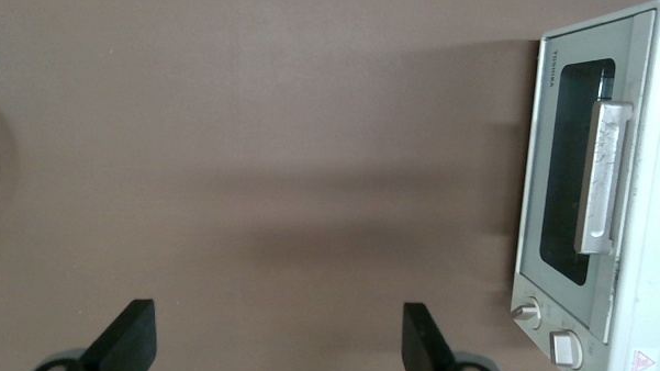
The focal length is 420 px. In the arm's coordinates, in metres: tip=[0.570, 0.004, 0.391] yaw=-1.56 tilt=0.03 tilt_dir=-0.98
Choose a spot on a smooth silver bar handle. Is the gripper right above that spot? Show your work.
Smooth silver bar handle: at (606, 176)
Spot straight below the gripper: (301, 164)
Offset right in the image ≈ 0.266 m
Offset up in the image ≈ 0.008 m, after correcting for the viewing angle (in raw pixels, the point is below the landing spot)
Image right, in the arm's axes = (cos(yaw), sin(yaw)) = (cos(-1.56), sin(-1.56)) = (0.011, -1.000)
Image up, in the arm's axes = (-sin(yaw), cos(yaw)) = (1.000, 0.011)
Move = offset right * image right + offset up * image up = 0.266 * (0.011, -1.000) + 0.008 * (1.000, 0.011) = (0.011, -0.266) m
Target = tip + move = (0.570, 0.004) + (0.011, -0.266) = (0.581, -0.262) m
Length of the move = sqrt(0.011^2 + (-0.266)^2) = 0.266 m
Lined up (within 0.02 m)? 0.266 >= 0.02, so no
